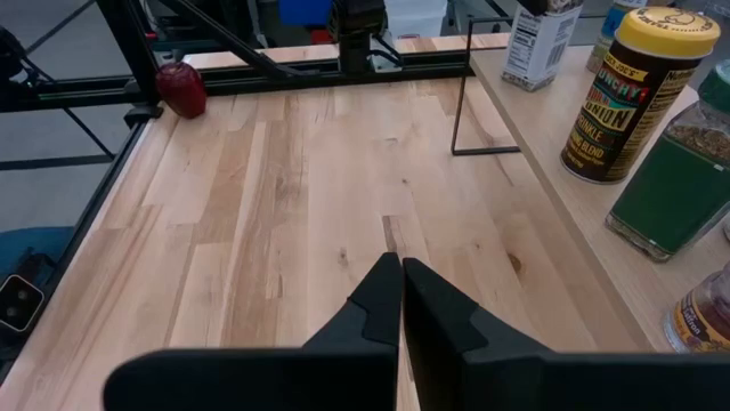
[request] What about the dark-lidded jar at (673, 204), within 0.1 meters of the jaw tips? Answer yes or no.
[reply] No
